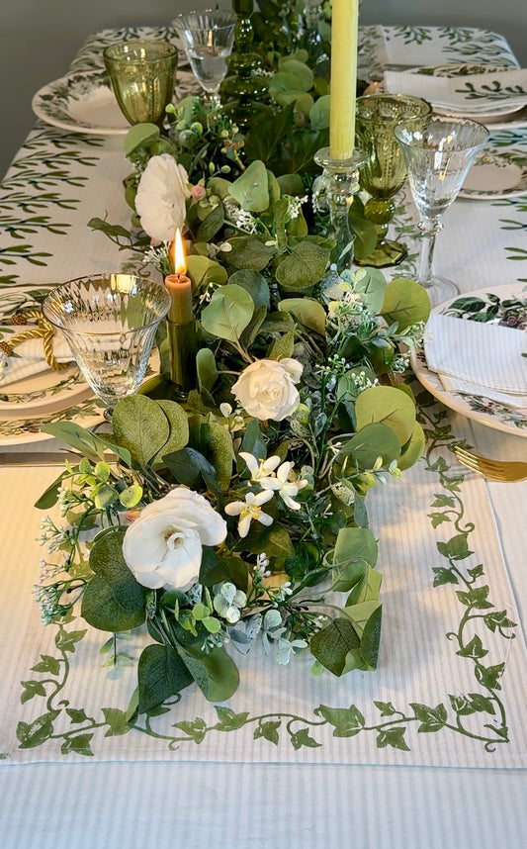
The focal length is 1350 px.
the glass candlestick holder at [337, 199] span ... 0.10 metres
est. length of the lit taper candle at [179, 286] ... 0.07 metres
the clear stemmed glass at [437, 182] measured length ... 0.17 metres
the green glass goblet at [385, 163] actual length ... 0.17 metres
direct distance the clear stemmed glass at [437, 182]–the lit taper candle at [179, 286] ... 0.38 metres
the white plate with floral rim at [91, 102] camera distance ... 1.72 metres
nearer of the lit taper candle at [179, 286] and the glass candlestick holder at [337, 199] ... the lit taper candle
